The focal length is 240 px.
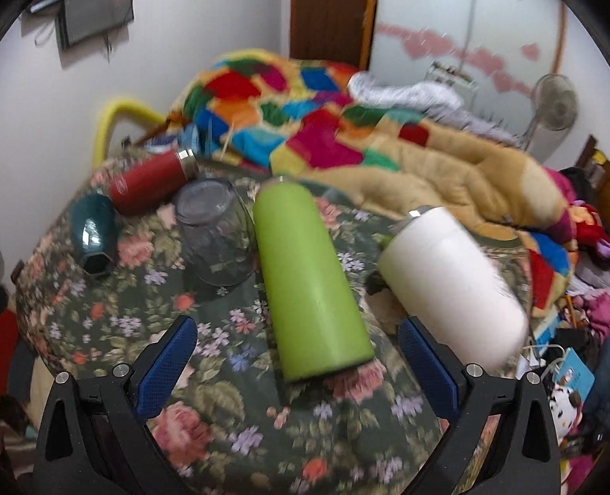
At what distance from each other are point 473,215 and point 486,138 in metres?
0.26

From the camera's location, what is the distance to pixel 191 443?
0.14 metres

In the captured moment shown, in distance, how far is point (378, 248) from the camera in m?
0.26

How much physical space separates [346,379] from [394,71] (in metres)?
2.06

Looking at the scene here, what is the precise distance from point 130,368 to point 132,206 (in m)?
0.27

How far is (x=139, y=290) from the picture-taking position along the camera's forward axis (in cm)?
22.0

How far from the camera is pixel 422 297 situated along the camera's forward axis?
16.8 cm

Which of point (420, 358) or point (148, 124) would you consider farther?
point (148, 124)

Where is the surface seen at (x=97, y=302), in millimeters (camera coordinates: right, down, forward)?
(-246, 65, 206)

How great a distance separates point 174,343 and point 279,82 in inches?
32.48

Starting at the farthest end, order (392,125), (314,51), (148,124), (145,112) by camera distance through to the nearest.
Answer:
(314,51) → (148,124) → (145,112) → (392,125)

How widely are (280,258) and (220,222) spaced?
2.10 inches

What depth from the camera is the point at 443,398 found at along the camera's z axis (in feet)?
0.21

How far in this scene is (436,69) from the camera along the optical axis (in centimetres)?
111.0

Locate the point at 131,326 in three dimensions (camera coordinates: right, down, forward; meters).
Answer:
(-0.179, 0.082, 0.196)

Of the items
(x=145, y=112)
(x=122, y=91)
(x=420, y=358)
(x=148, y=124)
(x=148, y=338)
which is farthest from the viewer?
(x=148, y=124)

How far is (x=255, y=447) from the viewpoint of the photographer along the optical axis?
145mm

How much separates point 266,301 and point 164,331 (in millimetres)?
107

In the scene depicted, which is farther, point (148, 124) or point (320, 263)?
point (148, 124)

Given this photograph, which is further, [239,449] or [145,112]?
[145,112]

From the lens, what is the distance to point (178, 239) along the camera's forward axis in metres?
0.26

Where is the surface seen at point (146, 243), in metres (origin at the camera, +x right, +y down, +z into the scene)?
(-0.196, -0.006, 0.257)

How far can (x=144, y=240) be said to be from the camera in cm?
25.9
